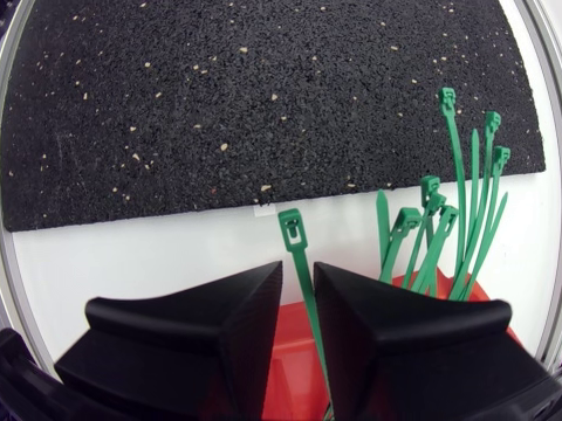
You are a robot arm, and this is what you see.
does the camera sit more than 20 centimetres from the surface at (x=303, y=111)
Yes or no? No
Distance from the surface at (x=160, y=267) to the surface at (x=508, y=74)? Approx. 37.7 centimetres
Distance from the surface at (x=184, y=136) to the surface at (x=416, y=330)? Approx. 17.0 centimetres
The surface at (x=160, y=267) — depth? Approx. 18.3 centimetres
